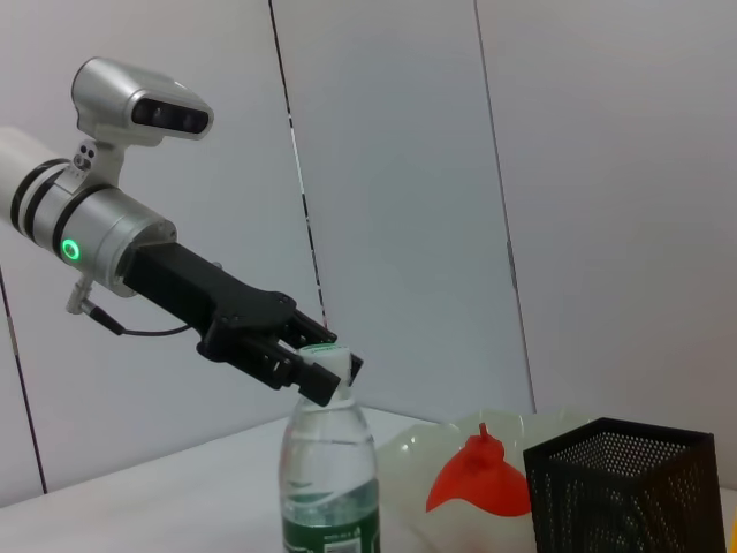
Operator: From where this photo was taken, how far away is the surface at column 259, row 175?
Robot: around 38.9 inches
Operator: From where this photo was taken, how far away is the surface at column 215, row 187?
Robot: around 37.6 inches
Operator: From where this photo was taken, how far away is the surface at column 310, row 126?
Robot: around 38.4 inches
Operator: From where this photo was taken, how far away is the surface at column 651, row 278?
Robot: around 22.6 inches
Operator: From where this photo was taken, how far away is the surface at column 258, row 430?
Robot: around 37.6 inches
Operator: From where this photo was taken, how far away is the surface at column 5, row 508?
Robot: around 31.1 inches
